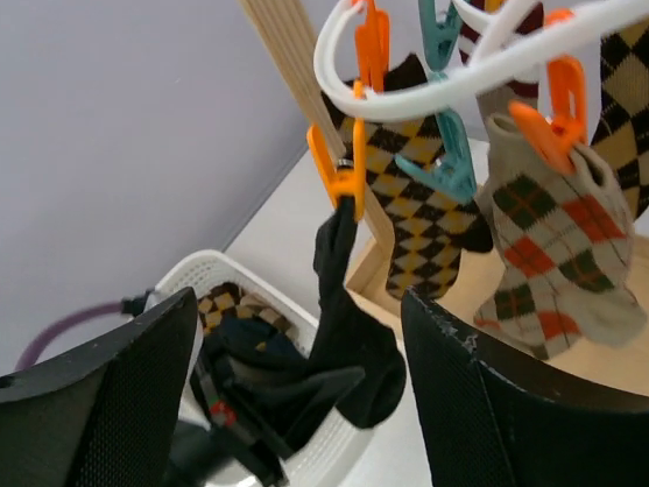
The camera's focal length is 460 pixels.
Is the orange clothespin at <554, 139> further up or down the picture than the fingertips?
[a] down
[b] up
[b]
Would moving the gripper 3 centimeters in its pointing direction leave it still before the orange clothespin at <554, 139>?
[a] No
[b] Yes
[b]
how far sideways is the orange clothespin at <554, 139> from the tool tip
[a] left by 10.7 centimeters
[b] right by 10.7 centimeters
[b]
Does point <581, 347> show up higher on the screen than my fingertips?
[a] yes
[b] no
[b]
